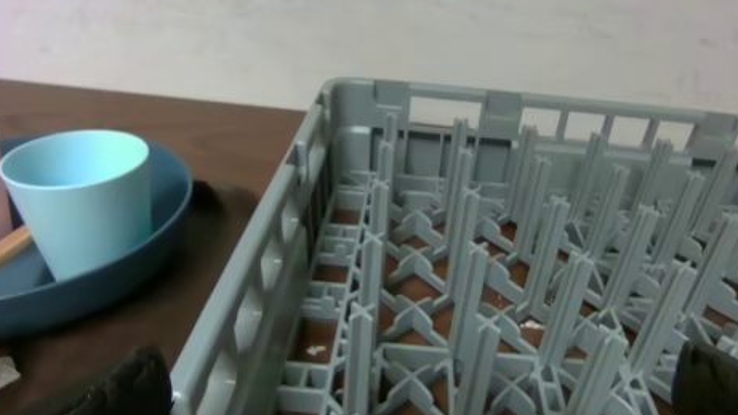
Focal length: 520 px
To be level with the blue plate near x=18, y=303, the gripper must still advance 0.14 m.
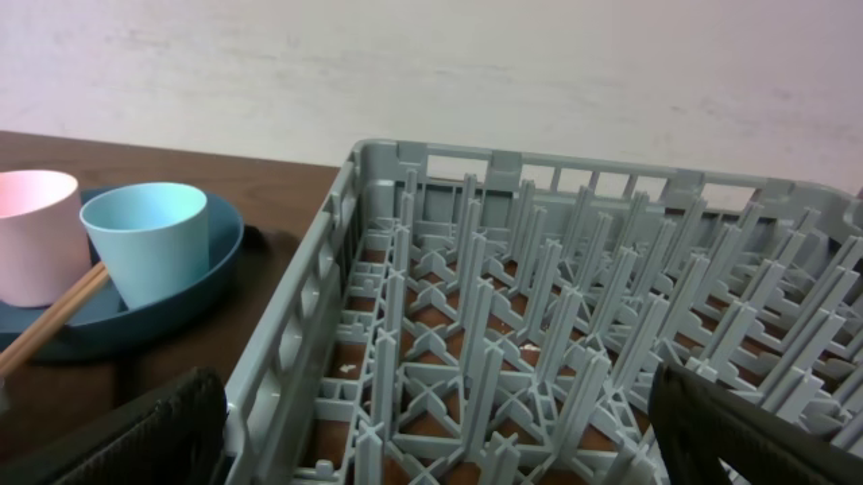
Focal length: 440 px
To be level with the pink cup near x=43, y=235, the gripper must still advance 0.19 m.
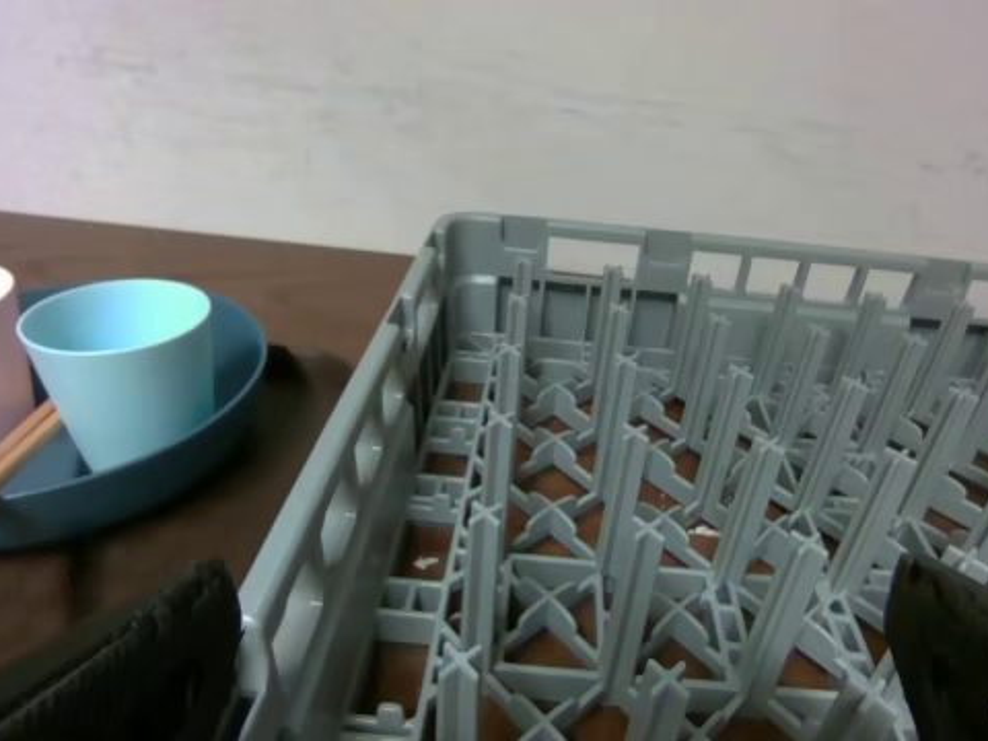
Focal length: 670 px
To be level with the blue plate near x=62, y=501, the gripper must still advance 0.15 m.
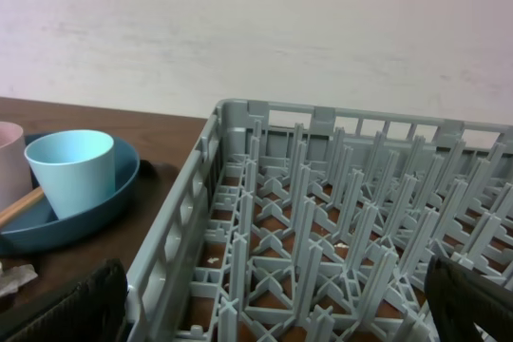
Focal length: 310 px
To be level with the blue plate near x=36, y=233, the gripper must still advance 0.14 m.
